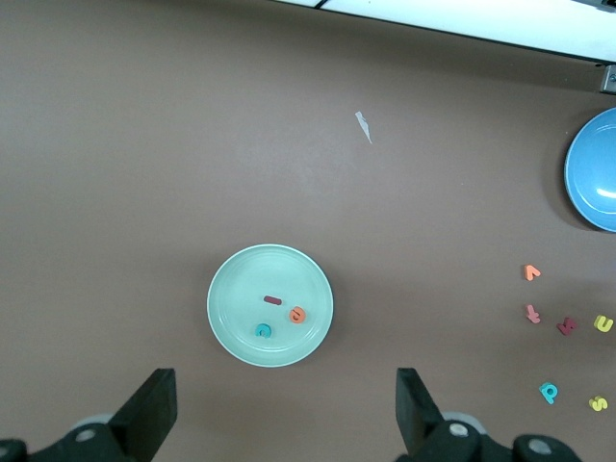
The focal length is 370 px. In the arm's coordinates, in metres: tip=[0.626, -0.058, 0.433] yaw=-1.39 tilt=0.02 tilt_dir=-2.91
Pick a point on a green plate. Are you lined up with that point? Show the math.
Green plate: pixel (266, 269)
Where the gripper would land: (304, 244)
Offset right in the picture ≈ -0.062 m
Offset up in the picture ≈ -0.039 m
Picture right, in the arm's axes = (cos(yaw), sin(yaw)) = (cos(-1.39), sin(-1.39)) = (0.180, -0.984)
Picture up, in the arm's axes = (-sin(yaw), cos(yaw)) = (0.984, 0.180)
Move = offset right × picture right + offset up × picture up = -0.062 × (0.180, -0.984) + (-0.039) × (0.984, 0.180) = (-0.050, 0.054) m
Goal = tip + move = (0.626, -0.058) + (-0.050, 0.054) = (0.576, -0.004) m
Distance to move = √((-0.050)² + 0.054²) = 0.074 m
Lined up (within 0.02 m)? 0.074 ≥ 0.02, so no
